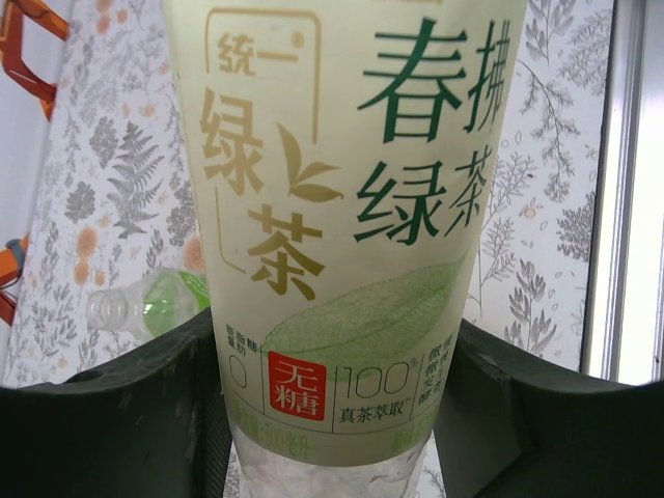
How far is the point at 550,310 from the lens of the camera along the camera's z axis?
313 millimetres

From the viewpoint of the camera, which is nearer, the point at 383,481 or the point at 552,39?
the point at 383,481

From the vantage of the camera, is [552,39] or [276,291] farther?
[552,39]

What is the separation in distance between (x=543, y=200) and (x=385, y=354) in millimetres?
304

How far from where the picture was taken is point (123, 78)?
0.55m

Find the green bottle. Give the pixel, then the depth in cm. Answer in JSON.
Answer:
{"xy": [156, 303], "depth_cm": 31.4}

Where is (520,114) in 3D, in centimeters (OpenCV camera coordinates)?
(16.1, -11.4, 33.9)

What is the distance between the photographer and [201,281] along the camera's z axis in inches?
14.02

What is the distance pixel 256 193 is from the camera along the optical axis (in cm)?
6.2

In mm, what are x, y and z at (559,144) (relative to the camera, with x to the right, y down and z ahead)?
(186, -85, 324)

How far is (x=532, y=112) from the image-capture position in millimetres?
335

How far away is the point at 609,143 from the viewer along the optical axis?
0.31m

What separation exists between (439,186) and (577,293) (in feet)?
1.00

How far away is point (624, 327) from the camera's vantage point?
29.3 cm

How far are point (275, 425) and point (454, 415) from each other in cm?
4.5

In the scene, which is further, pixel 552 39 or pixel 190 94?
pixel 552 39

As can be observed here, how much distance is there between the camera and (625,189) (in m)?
0.30

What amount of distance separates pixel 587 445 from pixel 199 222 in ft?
0.23
